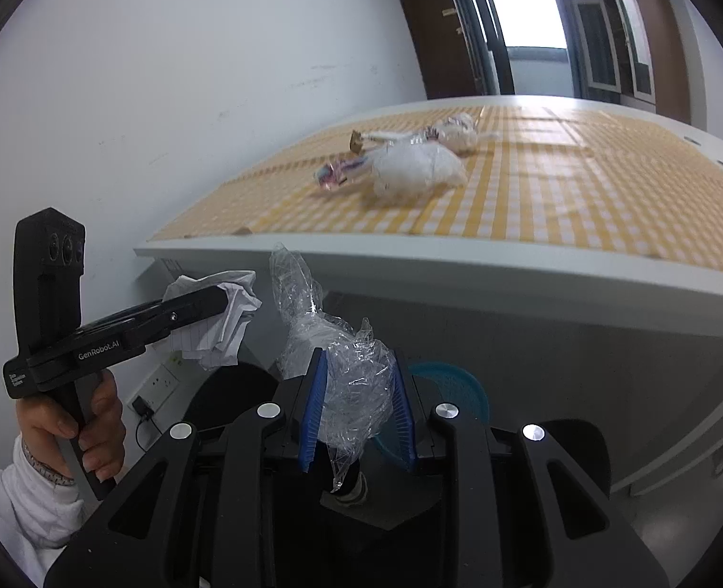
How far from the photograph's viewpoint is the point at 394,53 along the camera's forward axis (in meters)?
1.52

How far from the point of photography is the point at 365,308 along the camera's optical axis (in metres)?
1.29

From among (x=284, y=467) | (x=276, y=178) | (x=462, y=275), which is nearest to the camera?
(x=284, y=467)

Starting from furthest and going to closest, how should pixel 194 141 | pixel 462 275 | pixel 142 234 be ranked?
pixel 194 141
pixel 142 234
pixel 462 275

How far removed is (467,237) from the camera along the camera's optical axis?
0.648ft

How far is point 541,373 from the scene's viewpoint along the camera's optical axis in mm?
804

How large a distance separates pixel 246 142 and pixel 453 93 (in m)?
2.02

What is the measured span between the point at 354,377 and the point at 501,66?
3.68 m

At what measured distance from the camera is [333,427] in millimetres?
123

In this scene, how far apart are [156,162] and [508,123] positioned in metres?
0.85

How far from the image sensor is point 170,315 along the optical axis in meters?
0.15

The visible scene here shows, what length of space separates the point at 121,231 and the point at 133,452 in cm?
63.9

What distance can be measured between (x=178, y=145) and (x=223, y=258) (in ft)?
1.91

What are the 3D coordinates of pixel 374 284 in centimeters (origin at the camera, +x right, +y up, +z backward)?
(1.0, 0.8, -24.3)

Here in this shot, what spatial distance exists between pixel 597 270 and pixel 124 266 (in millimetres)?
858

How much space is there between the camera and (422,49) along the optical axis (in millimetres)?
1758

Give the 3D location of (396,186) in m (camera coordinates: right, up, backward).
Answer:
(0.033, 0.100, -0.257)

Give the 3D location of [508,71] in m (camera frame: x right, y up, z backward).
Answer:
(1.660, 2.476, -2.237)

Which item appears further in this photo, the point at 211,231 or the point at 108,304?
the point at 108,304

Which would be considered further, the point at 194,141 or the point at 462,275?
the point at 194,141

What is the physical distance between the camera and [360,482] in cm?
67.1

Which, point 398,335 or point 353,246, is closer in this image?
point 353,246

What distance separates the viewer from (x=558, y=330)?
0.90m
